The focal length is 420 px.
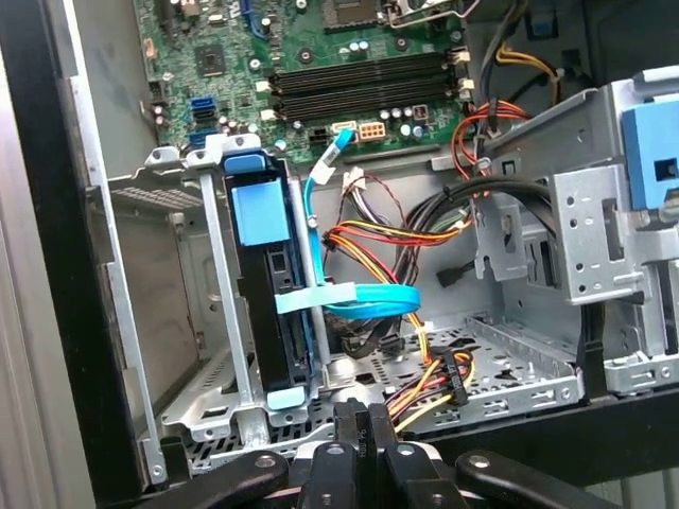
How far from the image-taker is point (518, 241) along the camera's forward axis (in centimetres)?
29.4

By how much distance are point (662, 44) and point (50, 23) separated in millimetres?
349

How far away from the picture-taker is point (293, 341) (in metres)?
0.19

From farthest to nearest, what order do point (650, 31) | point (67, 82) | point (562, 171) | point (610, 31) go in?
point (610, 31) > point (650, 31) > point (562, 171) > point (67, 82)

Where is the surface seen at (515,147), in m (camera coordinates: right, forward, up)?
(0.119, 0.283, 0.076)

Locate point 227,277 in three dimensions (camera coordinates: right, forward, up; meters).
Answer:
(-0.050, 0.188, -0.008)

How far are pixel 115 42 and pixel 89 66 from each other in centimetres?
5.4

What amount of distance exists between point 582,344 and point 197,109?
0.951 feet

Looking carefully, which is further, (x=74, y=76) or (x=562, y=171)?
(x=562, y=171)

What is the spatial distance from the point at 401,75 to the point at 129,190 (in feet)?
0.71

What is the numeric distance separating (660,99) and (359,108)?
192 mm

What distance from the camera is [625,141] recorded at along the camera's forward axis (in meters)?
0.19

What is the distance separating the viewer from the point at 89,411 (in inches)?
6.56

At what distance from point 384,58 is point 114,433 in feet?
0.99

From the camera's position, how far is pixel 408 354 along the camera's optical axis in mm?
297

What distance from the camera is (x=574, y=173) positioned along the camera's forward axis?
187 mm

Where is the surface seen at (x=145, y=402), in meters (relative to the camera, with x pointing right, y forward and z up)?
(-0.081, 0.174, -0.060)

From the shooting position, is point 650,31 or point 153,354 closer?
point 153,354

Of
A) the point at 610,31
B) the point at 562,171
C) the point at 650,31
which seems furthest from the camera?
the point at 610,31

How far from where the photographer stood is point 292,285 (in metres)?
0.19

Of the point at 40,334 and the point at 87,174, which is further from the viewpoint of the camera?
the point at 40,334

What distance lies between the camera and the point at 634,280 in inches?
7.55

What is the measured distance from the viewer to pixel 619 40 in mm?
311
